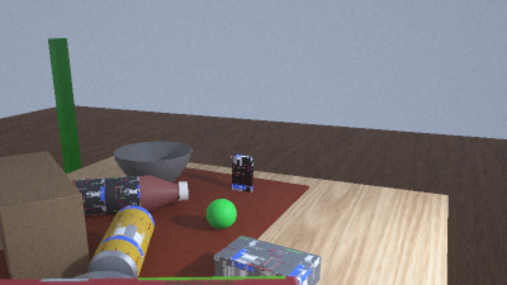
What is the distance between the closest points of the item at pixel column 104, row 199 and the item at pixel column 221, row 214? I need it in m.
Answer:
0.06 m
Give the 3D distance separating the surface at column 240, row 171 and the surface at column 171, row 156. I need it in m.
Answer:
0.15 m
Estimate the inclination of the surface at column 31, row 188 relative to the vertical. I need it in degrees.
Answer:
90°
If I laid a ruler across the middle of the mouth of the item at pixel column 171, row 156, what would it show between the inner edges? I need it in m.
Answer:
0.13 m
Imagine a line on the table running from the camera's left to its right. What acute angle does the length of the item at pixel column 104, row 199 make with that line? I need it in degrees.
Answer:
13°
